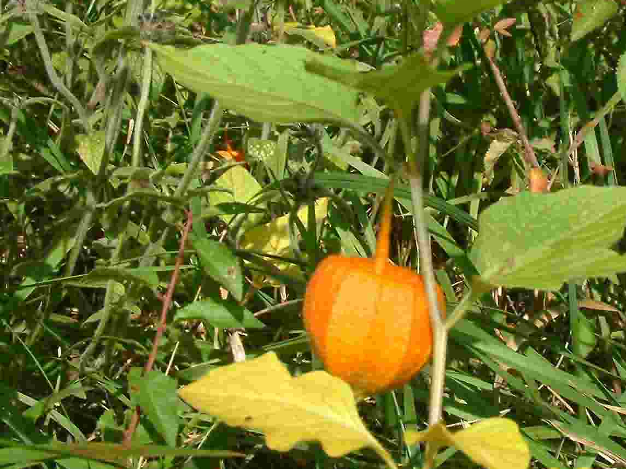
Between the brown twig at pixel (134,412) and the orange lantern husk at pixel (370,318), what's closest to the camera?
The orange lantern husk
how long is the orange lantern husk at pixel (370,318) actually, not in the image
In cm, please.
6.3 cm
check: width of the orange lantern husk at pixel (370,318) < 2.9 cm? Write 1 for yes and 0 for no.
0
